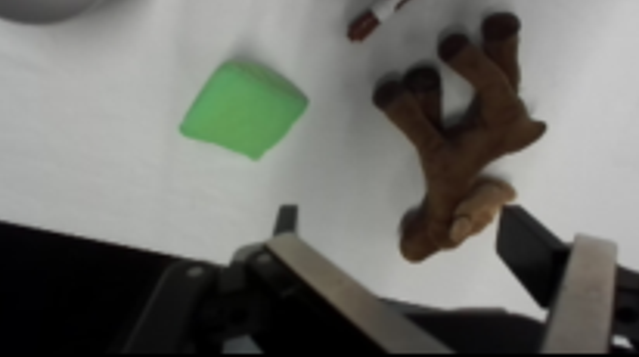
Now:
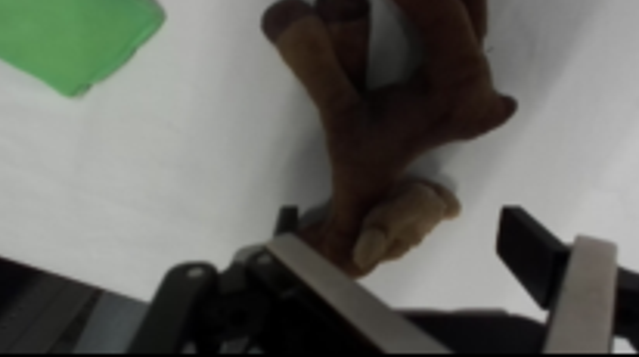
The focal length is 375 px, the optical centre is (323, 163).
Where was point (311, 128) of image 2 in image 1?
[407, 155]
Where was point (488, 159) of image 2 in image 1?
[533, 158]
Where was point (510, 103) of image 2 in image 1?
[542, 126]
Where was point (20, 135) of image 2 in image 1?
[225, 185]
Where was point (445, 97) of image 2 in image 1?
[498, 131]
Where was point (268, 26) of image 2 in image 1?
[378, 101]
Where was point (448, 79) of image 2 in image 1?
[499, 120]
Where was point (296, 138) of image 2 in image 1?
[397, 163]
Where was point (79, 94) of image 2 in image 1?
[259, 157]
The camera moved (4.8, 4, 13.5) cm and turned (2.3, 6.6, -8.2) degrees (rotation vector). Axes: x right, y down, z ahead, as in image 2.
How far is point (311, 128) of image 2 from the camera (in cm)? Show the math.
Match in image 1: (407, 155)
Lens distortion: small
With the camera's turn undone = (407, 155) rotated by (-2.3, -6.6, 8.2) degrees = (362, 179)
Parallax in x = 362 − 311 = 51 px
Pixels from centre = 362 − 323 = 39 px
Depth = (focal length × move right − pixels from centre × move ahead) ÷ parallax = (375 × 4.8 − 39 × 13.5) ÷ 51 = (1800 − 526.5) ÷ 51 = 1273.5 ÷ 51 = 25.0 cm
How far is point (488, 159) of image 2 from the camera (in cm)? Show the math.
Match in image 1: (533, 158)
Lens distortion: small
With the camera's turn undone = (533, 158) rotated by (-2.3, -6.6, 8.2) degrees = (478, 198)
Parallax in y = 198 − 159 = 39 px
Pixels from centre = 198 − 163 = 35 px
Depth = (focal length × move down − pixels from centre × move ahead) ÷ parallax = (375 × 4 − 35 × 13.5) ÷ 39 = (1500 − 472.5) ÷ 39 = 1027.5 ÷ 39 = 26.3 cm
